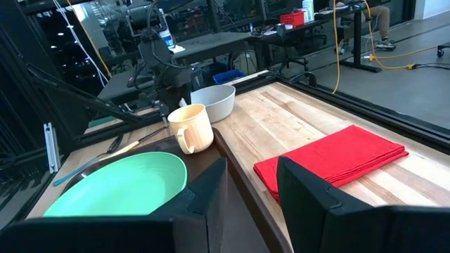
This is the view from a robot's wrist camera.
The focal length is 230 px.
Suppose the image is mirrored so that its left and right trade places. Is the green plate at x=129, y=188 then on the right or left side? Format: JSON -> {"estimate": "right"}
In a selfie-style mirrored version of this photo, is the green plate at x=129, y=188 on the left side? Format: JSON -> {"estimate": "no"}
